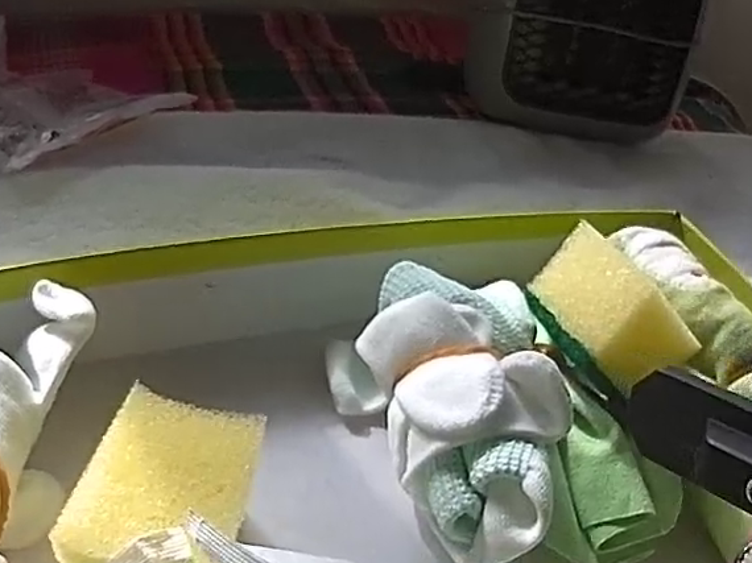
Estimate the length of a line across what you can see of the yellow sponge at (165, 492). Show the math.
Actual size ~ 3.3 cm
Edge pixels: (83, 470), (243, 514)
Apparent size = sqrt((243 - 83)**2 + (514 - 470)**2) = 166 px
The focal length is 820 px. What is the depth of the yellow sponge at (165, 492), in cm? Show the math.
Distance from the camera = focal length * actual size / apparent size = 820 * 3.3 / 166 = 16.3 cm
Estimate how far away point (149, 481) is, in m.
0.155
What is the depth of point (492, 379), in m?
0.178
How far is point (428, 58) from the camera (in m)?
0.440
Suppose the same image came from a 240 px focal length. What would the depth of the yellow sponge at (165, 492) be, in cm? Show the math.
Distance from the camera = focal length * actual size / apparent size = 240 * 3.3 / 166 = 4.8 cm
